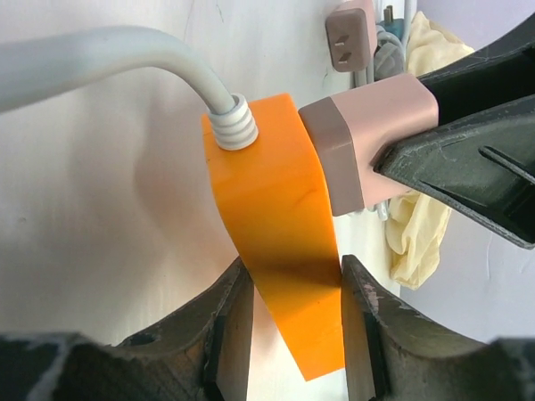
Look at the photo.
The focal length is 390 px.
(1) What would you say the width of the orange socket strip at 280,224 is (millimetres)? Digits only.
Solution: 30
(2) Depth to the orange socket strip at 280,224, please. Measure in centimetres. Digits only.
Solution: 11
